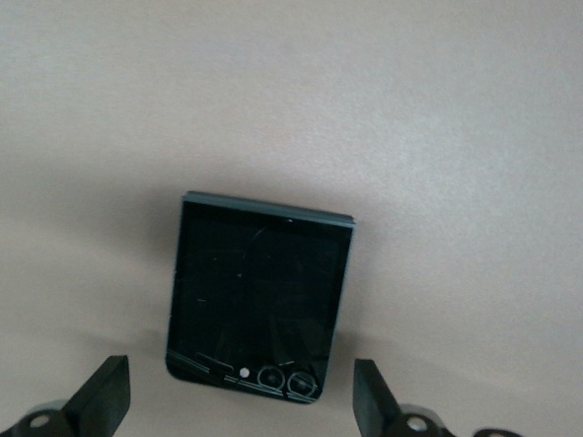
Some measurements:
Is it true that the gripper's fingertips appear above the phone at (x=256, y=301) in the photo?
No
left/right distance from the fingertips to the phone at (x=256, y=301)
Right by 0.005 metres
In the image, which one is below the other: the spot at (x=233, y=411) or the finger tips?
The spot at (x=233, y=411)
